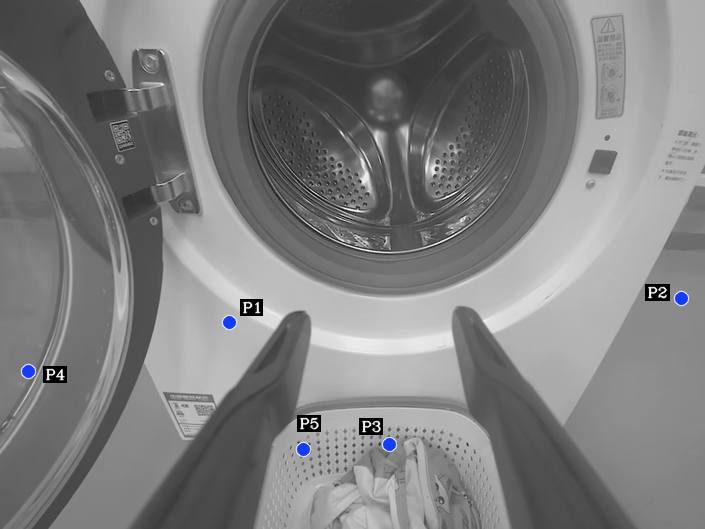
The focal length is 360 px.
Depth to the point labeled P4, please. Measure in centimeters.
22.9
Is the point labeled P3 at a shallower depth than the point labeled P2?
yes
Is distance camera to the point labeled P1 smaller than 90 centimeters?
yes
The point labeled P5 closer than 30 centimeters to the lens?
no
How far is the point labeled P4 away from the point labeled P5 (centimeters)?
31.9
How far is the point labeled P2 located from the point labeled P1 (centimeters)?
109.2
